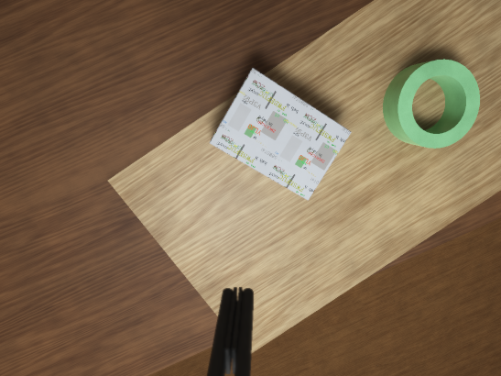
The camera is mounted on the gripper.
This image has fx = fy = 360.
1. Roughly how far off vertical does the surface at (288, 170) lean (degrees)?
approx. 90°
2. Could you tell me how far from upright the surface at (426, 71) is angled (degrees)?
approx. 89°
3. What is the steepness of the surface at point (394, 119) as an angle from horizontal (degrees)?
approx. 90°
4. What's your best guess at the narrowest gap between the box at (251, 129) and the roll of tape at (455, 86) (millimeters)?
approx. 71 mm
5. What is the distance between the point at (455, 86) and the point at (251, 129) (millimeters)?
approx. 286 mm
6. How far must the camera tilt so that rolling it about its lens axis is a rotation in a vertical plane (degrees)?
approx. 76°
